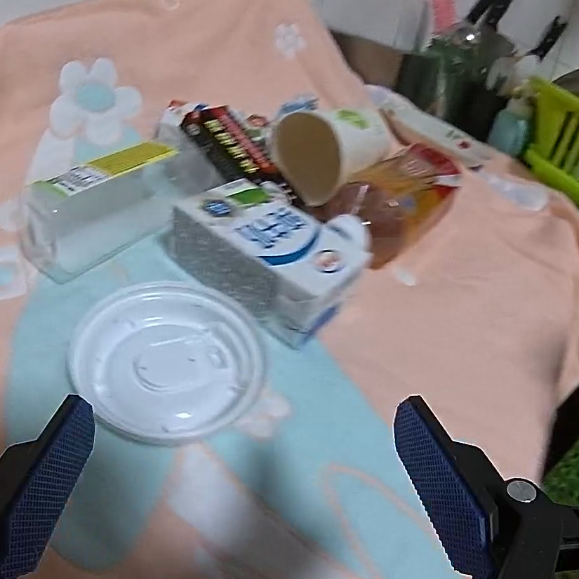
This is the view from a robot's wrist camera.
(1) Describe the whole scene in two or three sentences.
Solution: Several pieces of used packaging, including a carton, a cup, a clear container and a round lid, are gathered on a soft patterned cloth. The two dark jaws of a gripper reach in from the bottom corners. Some kitchen-like items, including a bright green rack or basket, are in the background at the upper right.
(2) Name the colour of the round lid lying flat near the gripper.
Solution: White
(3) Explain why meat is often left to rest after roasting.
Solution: Resting lets the juices settle back through the meat, so less runs out when it is carved.
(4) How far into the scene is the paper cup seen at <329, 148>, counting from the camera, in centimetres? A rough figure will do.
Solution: 29 centimeters
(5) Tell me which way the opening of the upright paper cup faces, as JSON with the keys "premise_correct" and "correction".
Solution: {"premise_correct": false, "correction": "The paper cup is not upright; it is lying on its side with its opening facing towards the lower left."}
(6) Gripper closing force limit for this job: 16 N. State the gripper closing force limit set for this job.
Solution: 16 N
